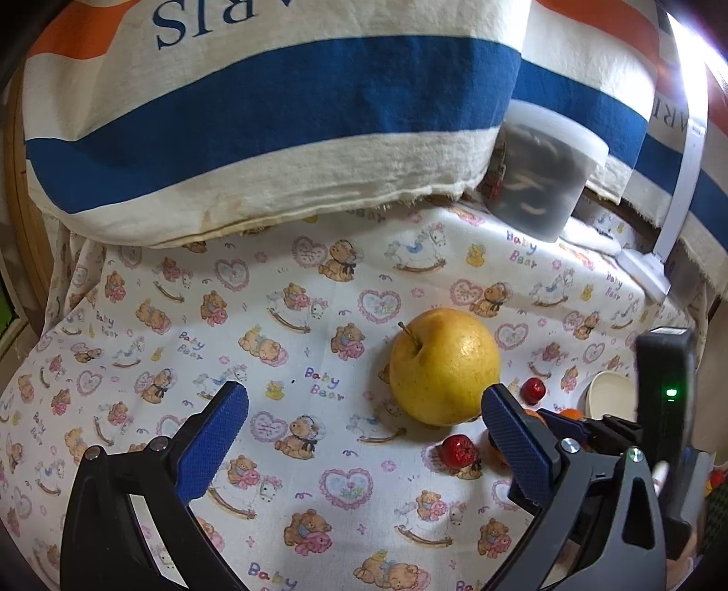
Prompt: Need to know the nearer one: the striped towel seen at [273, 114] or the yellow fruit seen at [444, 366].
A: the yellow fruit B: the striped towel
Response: B

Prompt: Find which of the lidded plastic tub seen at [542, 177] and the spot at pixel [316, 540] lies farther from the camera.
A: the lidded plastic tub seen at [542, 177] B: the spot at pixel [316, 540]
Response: A

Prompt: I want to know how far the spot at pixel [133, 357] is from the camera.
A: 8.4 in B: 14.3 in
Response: A

